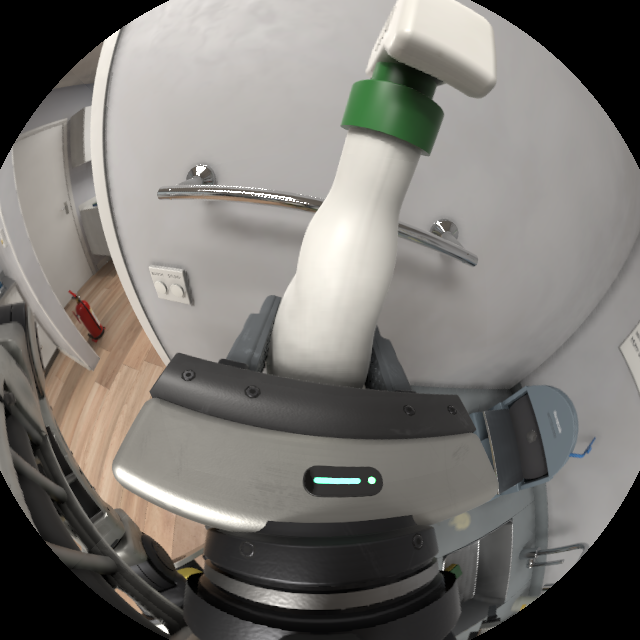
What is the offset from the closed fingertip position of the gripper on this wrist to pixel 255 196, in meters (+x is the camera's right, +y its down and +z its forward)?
(-0.062, -0.117, 0.023)

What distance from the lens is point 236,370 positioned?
0.062m

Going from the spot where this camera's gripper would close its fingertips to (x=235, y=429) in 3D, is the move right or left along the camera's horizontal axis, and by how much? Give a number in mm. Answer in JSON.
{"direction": "left", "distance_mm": 20}

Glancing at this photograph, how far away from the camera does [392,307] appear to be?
0.368 meters

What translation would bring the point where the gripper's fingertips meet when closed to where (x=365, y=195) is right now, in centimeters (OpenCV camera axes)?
(1.5, -3.8, -9.3)

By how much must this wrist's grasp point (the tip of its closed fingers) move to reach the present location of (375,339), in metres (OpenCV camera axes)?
(0.034, 0.014, -0.030)

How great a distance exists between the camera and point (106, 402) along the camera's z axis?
89.6 cm

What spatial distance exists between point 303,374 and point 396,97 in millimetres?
101

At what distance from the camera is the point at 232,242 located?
0.291 metres

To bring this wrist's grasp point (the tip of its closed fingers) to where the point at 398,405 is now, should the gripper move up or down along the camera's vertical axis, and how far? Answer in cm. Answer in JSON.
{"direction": "down", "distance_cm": 3.1}

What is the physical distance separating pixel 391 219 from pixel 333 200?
0.021 metres

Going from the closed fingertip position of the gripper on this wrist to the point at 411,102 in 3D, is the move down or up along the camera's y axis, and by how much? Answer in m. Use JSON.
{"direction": "up", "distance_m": 0.058}

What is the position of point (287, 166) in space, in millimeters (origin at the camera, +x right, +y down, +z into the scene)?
(-40, -188, 211)

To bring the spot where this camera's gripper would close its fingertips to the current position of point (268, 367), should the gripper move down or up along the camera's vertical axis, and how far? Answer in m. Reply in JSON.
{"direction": "down", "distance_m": 0.027}

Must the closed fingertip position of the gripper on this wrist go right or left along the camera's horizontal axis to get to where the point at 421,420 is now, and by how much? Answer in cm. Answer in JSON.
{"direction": "right", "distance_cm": 3.4}

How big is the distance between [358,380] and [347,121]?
99 mm

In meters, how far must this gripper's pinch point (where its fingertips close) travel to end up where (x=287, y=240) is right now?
0.182

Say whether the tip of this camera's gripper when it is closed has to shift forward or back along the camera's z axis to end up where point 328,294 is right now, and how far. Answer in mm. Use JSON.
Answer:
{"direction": "back", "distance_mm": 80}

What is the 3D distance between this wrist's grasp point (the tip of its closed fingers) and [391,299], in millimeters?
240

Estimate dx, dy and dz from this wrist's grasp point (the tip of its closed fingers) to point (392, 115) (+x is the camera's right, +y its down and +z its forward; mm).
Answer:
(21, -55, -115)
